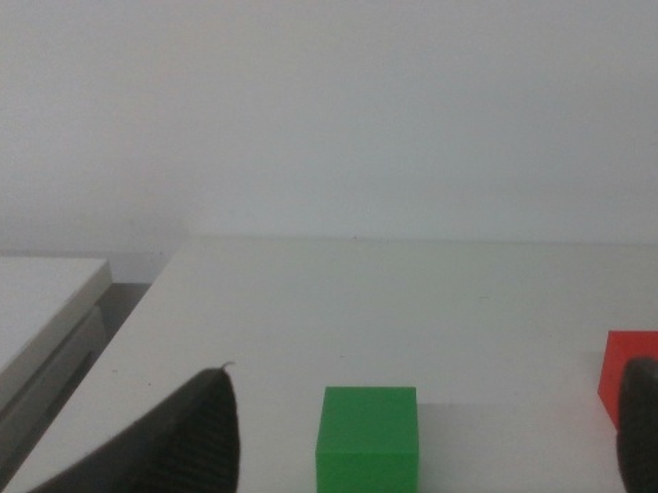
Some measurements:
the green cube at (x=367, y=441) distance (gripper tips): 0.20 metres
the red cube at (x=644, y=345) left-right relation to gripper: Right
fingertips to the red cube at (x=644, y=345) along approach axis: 0.24 metres
